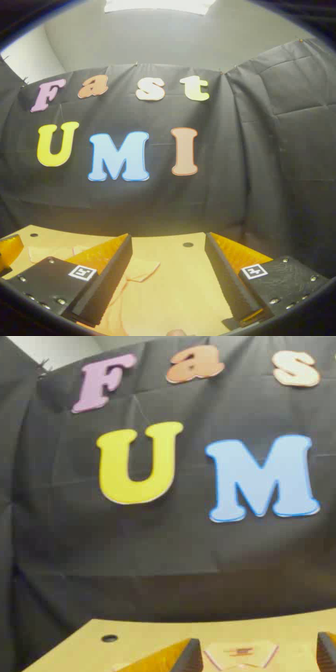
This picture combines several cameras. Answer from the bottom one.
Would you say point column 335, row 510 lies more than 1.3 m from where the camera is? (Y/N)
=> N.
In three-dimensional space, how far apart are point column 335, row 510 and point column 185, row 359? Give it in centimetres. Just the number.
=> 114.0
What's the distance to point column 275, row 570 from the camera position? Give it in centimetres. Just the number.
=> 83.6
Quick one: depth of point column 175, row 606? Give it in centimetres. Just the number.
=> 93.2
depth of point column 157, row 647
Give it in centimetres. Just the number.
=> 64.9
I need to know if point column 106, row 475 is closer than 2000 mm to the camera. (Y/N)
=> Y.
